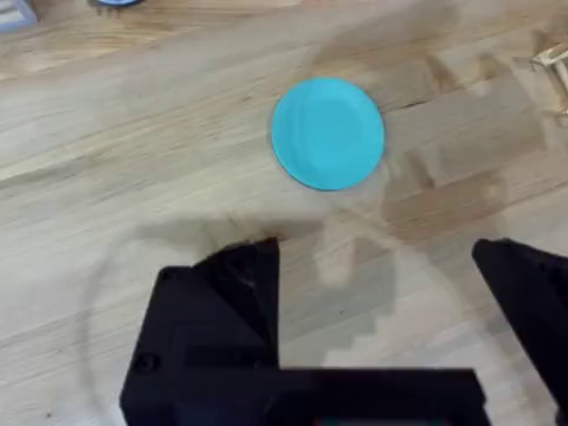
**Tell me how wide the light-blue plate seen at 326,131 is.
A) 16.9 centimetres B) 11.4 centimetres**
B

